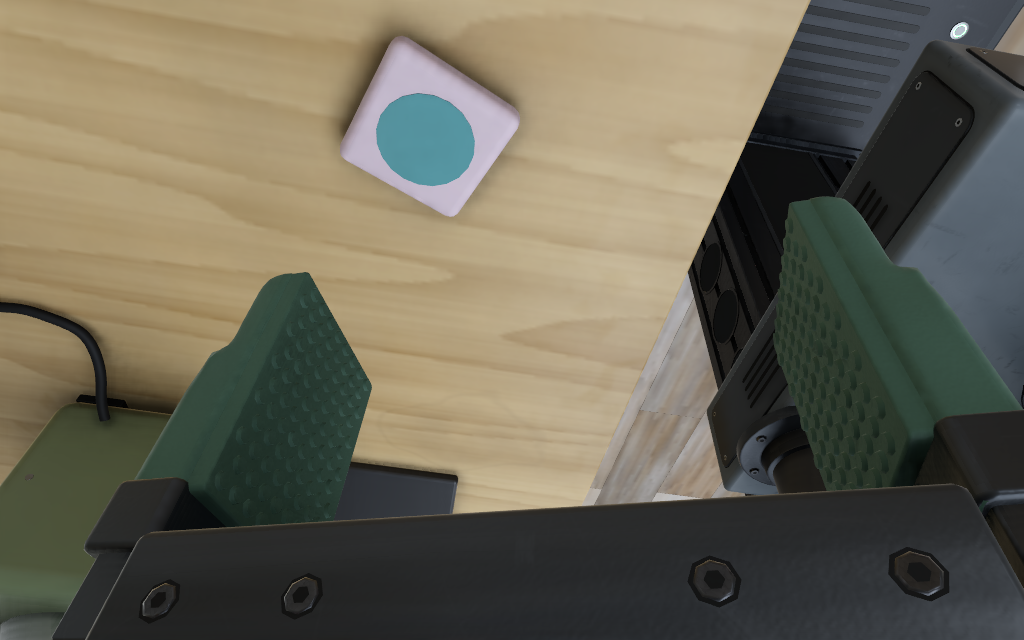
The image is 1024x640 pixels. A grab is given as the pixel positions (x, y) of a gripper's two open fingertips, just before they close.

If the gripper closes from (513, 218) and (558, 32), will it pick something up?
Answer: No

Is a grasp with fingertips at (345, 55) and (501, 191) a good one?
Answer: Yes

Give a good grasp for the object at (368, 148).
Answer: [[341, 74], [509, 176]]

